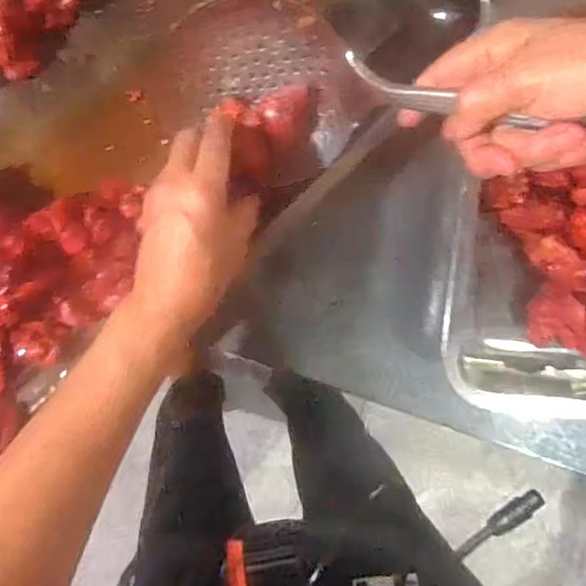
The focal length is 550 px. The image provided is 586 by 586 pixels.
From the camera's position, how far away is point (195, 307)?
349 millimetres

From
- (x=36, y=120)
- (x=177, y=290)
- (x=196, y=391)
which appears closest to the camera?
(x=177, y=290)

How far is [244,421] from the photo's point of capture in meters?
1.360

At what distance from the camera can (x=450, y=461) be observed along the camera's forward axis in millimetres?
1405

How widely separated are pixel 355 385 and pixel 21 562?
0.966ft

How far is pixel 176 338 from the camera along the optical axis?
13.58 inches

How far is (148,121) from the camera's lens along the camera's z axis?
43.4 centimetres

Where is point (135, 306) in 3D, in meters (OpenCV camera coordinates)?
(-0.103, 0.005, 0.345)

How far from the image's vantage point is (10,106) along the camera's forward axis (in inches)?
16.51

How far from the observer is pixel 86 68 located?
41.9cm

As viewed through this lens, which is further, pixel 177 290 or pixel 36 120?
pixel 36 120

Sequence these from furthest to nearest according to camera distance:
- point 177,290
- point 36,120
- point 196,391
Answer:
1. point 196,391
2. point 36,120
3. point 177,290

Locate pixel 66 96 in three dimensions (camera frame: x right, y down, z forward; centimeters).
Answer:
(-19.3, -16.8, 42.4)

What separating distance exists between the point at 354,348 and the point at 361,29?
276mm

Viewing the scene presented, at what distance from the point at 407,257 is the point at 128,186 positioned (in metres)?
0.249

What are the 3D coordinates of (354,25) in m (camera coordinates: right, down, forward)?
(0.050, -0.232, 0.449)

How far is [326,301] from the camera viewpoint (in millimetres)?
498

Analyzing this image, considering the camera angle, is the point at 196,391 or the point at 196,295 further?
the point at 196,391

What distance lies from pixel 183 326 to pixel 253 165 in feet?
0.452

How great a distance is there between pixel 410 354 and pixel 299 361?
9.7cm

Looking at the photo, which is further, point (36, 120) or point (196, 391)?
point (196, 391)

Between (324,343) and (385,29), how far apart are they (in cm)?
27.3

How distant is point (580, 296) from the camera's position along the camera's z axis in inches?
19.01
